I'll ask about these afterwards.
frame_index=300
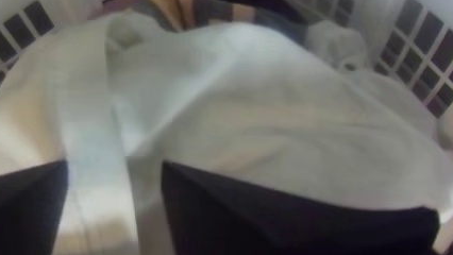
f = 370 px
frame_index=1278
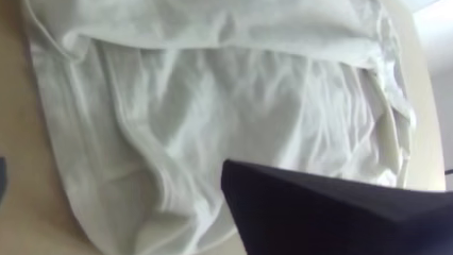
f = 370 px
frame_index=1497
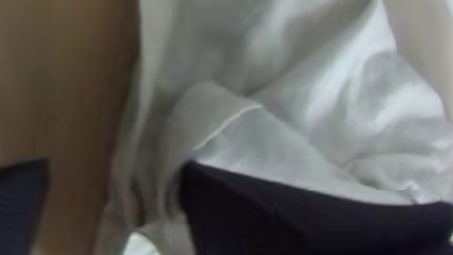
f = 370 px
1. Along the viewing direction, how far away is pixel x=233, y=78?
136 mm
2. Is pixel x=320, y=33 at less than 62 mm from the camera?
No
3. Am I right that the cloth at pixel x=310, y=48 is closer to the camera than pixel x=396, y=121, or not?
Yes
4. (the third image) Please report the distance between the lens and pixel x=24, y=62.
108 mm
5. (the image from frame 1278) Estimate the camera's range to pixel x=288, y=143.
301 mm
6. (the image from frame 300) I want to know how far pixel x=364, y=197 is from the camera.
146 mm
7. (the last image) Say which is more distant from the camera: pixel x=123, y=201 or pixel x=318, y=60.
Pixel x=318, y=60
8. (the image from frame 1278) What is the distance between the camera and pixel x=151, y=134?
232 mm
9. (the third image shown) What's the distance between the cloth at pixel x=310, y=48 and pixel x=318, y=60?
6 mm
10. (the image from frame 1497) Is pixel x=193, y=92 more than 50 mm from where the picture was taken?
Yes
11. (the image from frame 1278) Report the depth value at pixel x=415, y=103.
687 mm
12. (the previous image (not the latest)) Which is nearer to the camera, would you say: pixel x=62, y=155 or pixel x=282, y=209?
Pixel x=282, y=209
